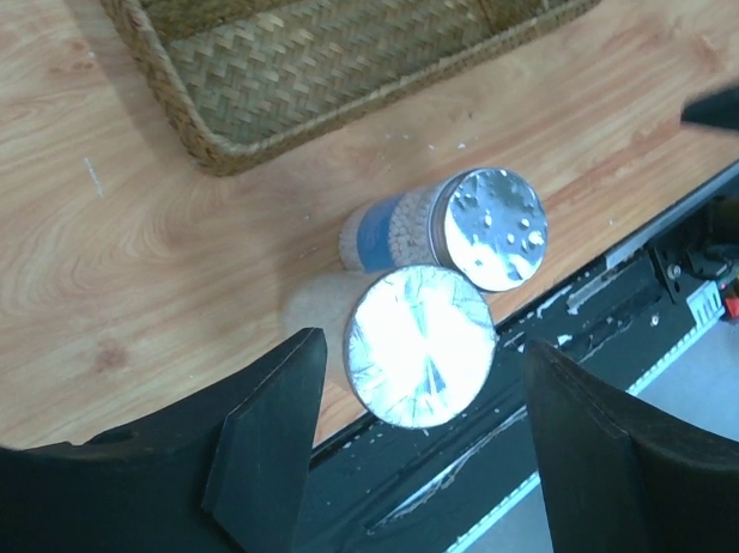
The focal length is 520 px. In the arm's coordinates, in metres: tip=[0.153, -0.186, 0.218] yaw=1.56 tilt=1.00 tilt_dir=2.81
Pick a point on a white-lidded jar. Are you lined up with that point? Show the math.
White-lidded jar: at (401, 318)
Spot straight below the gripper: (358, 332)
Offset right in the picture ≈ 0.018 m
Offset up in the picture ≈ 0.005 m
Picture right, in the arm's axes = (cos(yaw), sin(yaw)) = (cos(1.56), sin(1.56)) = (0.011, 1.000)
Picture up, in the arm's axes = (-sin(yaw), cos(yaw)) = (-1.000, 0.011)
Move = offset right * picture right + offset up * picture up = 0.018 * (0.011, 1.000) + 0.005 * (-1.000, 0.011) = (-0.005, 0.018) m
New position = tip + move = (0.153, -0.186) + (-0.005, 0.018) = (0.148, -0.168) m
Distance to move = sqrt((-0.005)^2 + 0.018^2) = 0.019 m
Lined up (within 0.02 m)? 0.019 < 0.02, so yes
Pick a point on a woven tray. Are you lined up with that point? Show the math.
Woven tray: at (271, 61)
Spot straight below the gripper: (358, 332)
Offset right in the picture ≈ -0.015 m
Offset up in the picture ≈ 0.166 m
Picture right, in the arm's axes = (cos(yaw), sin(yaw)) = (cos(1.56), sin(1.56)) = (0.011, 1.000)
Picture up, in the arm's axes = (-sin(yaw), cos(yaw)) = (-1.000, 0.011)
Move = offset right * picture right + offset up * picture up = -0.015 * (0.011, 1.000) + 0.166 * (-1.000, 0.011) = (-0.166, -0.013) m
New position = tip + move = (0.153, -0.186) + (-0.166, -0.013) = (-0.013, -0.199) m
Distance to move = sqrt((-0.166)^2 + (-0.013)^2) = 0.167 m
Lined up (within 0.02 m)? 0.167 >= 0.02, so no
